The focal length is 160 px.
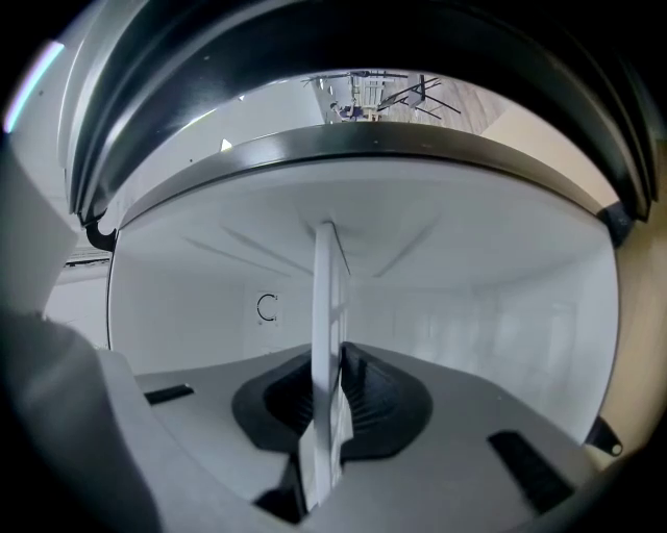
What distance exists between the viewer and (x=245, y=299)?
25.4cm

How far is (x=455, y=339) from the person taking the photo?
22.2 cm

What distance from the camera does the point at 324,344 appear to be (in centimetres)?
8.3

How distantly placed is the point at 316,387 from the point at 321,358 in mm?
19

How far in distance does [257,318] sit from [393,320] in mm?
233

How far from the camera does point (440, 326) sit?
0.230 metres

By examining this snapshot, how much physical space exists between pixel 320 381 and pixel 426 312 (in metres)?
0.223

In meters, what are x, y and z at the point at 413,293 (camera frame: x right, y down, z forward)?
(0.125, 0.042, 0.242)

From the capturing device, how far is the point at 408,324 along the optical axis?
0.237 m

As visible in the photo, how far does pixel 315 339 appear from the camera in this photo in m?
0.083

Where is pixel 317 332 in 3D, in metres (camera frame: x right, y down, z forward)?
(-0.011, 0.037, 0.084)

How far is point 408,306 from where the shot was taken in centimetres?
24.0

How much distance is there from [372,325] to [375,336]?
0.021m

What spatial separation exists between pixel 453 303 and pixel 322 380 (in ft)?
0.852

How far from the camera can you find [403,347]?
235 mm

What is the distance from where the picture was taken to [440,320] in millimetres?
232

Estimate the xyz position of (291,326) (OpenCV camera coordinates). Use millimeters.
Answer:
(-77, 99, 249)
